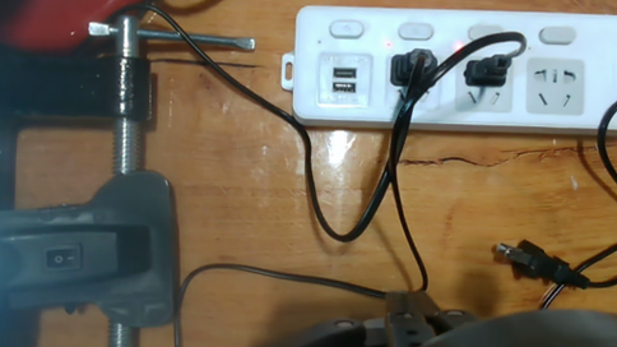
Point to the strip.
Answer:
[445,103]

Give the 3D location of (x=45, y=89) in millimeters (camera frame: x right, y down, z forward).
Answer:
(-159, -50, 350)

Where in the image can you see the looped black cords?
(390, 161)

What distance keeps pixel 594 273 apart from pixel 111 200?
12.00 inches

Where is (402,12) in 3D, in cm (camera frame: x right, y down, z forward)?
(5.7, -9.8, 35.1)

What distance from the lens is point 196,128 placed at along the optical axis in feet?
1.244

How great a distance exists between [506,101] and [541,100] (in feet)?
0.067

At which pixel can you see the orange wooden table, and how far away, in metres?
[430,234], 0.373 metres

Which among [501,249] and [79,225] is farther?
[501,249]

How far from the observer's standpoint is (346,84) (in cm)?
34.9

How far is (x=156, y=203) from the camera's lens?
1.149ft

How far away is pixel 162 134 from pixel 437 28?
18.8cm

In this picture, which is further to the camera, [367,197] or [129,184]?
[367,197]

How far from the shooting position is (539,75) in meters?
0.346

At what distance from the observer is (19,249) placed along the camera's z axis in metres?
0.320

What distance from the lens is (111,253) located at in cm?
33.4

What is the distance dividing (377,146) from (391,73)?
52 millimetres

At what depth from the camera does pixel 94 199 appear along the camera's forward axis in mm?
342

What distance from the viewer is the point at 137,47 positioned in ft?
1.171
